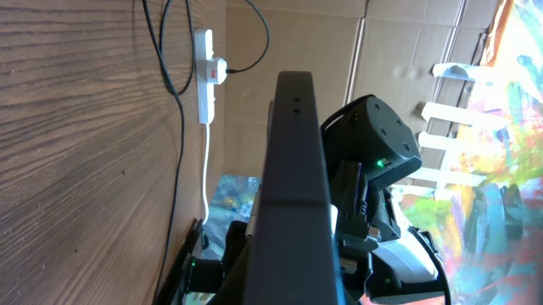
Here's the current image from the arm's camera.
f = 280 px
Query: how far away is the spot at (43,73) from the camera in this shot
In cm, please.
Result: 19.8 centimeters or so.
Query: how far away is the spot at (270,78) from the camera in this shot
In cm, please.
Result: 93.3 centimeters or so.
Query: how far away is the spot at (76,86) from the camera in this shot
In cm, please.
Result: 23.2 centimeters or so.
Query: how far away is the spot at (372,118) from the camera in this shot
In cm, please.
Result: 19.9 centimeters or so.
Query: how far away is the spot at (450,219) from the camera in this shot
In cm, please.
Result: 114.8 centimeters or so.
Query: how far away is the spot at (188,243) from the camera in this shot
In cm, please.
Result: 59.5 centimeters or so.
